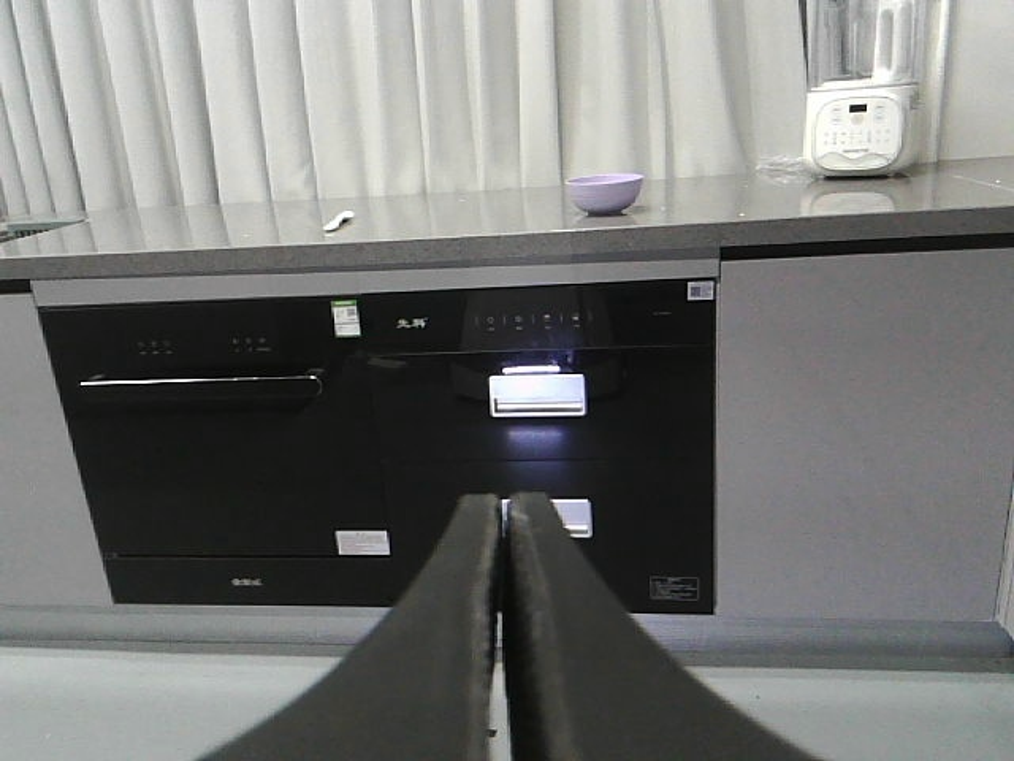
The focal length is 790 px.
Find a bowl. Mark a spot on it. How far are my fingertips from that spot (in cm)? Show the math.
Where the fingertips would meet: at (504, 552), depth: about 12.0 cm
Bowl: at (596, 194), depth: about 127.4 cm
Ahead = object depth - fingertip depth = 127.4 - 12.0 = 115.4 cm
Right of the fingertips: about 15.0 cm
Down from the fingertips: about -29.3 cm
Distance = sqrt(ahead^2 + right^2 + down^2) = sqrt(115.4^2 + 15.0^2 + (-29.3)^2) = 120.0 cm
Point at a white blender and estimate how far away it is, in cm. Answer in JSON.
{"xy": [864, 43], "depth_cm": 148.3}
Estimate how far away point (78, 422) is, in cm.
144.7
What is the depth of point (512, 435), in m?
1.350
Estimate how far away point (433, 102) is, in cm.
178.2
